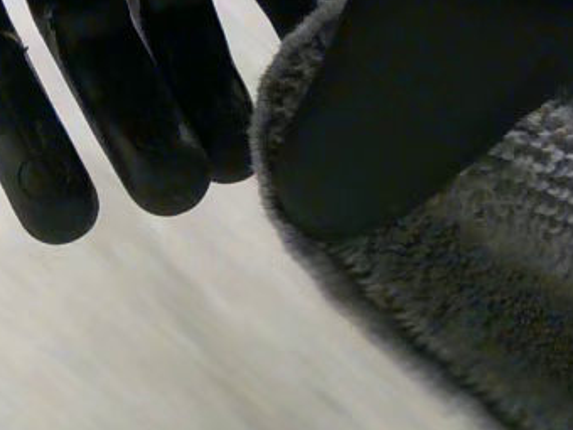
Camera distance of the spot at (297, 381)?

499 mm.

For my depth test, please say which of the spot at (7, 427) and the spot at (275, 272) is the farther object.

The spot at (275, 272).

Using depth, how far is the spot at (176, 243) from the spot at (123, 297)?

63 mm.

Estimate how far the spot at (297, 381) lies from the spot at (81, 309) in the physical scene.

173 mm.

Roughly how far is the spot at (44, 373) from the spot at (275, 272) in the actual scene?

194 mm.

